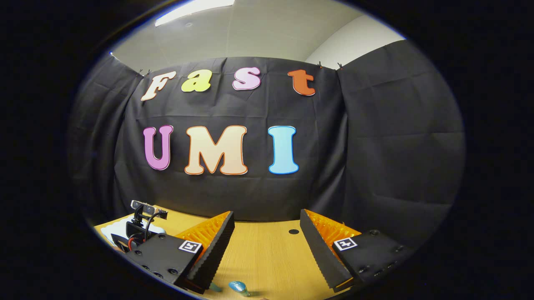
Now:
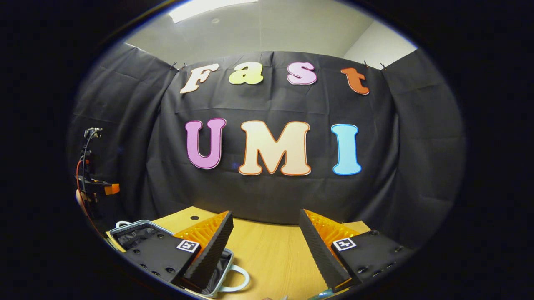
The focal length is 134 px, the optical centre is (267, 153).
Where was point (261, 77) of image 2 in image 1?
[208, 85]
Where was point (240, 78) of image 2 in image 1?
[191, 86]
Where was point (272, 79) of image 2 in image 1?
[218, 85]
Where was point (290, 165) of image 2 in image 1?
[228, 165]
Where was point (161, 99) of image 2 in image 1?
[126, 106]
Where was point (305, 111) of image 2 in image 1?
[244, 115]
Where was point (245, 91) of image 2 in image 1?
[193, 98]
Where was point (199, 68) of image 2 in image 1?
[159, 76]
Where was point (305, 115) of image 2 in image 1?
[244, 119]
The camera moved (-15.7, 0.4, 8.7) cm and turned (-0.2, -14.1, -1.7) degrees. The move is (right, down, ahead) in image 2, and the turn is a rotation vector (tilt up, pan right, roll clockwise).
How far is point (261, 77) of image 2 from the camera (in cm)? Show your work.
Same point in image 1: (208, 85)
Lens distortion: too large to triangulate
Estimated depth ≈ 75.8 cm
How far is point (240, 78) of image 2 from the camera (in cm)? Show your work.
Same point in image 1: (191, 86)
Lens distortion: too large to triangulate
Estimated depth ≈ 77.1 cm
